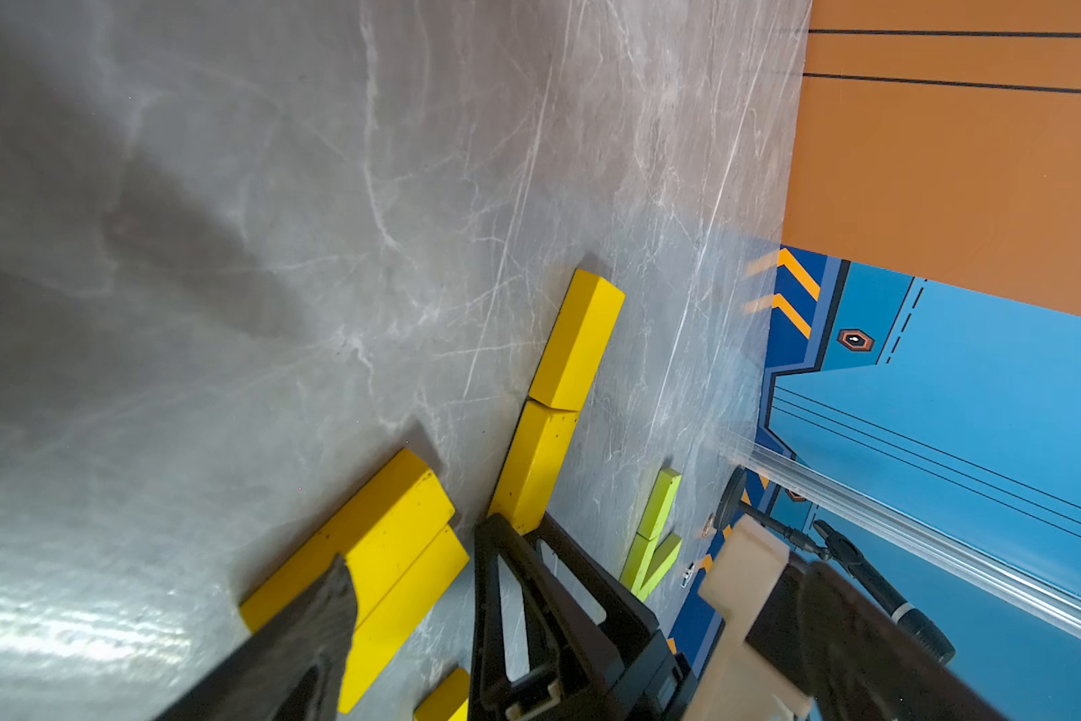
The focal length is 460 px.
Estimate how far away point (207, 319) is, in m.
0.10
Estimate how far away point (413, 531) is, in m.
0.15
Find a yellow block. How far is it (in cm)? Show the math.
Location: (593, 301)
Opposite edges: (552, 407), (602, 279)
Span in pixels = sqrt((602 - 552)**2 + (407 - 279)**2) = 137 px
Actual span ~ 6.0 cm
Distance = focal length * actual span / span in pixels = 460 * 6.0 / 137 = 20.1 cm
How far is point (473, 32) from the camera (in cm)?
13.1
